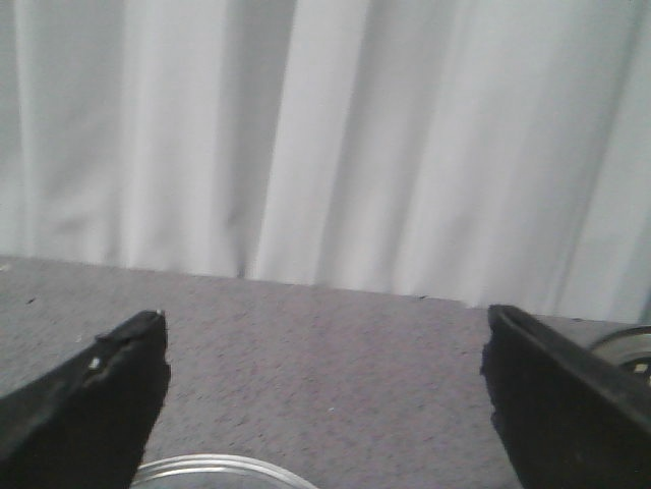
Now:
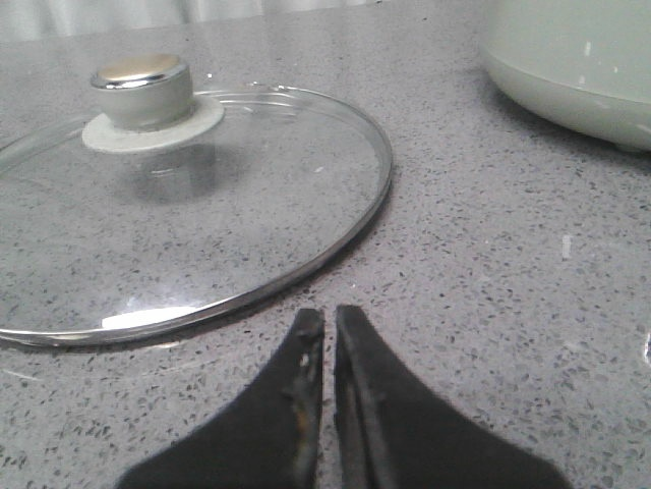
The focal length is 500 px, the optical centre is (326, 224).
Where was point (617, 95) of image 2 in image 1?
out of view
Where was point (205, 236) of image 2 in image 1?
out of view
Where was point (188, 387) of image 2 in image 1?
out of view
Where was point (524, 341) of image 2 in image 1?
out of view
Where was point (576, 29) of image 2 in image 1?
out of view
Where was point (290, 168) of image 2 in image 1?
out of view
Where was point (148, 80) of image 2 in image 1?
out of view
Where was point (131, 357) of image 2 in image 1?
out of view
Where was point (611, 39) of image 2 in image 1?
out of view
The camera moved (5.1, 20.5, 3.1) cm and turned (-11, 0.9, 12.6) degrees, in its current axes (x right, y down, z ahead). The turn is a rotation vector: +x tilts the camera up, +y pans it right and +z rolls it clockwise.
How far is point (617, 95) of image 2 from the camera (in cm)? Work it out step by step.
Same point in image 1: out of view, so can't triangulate
Depth by eye ≈ 22.6 cm
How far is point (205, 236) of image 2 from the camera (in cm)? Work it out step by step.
Same point in image 1: out of view, so can't triangulate
Depth by eye ≈ 23.6 cm
